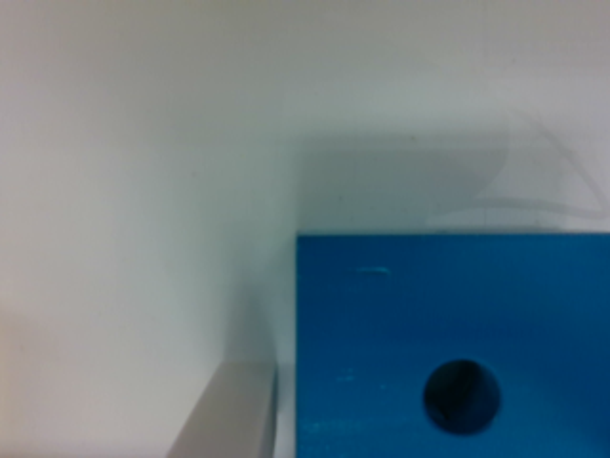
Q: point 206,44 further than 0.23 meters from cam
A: Nope
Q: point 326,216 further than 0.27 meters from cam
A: Nope
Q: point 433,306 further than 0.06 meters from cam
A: Yep
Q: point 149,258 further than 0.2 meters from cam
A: Nope
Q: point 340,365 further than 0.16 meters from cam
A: Nope
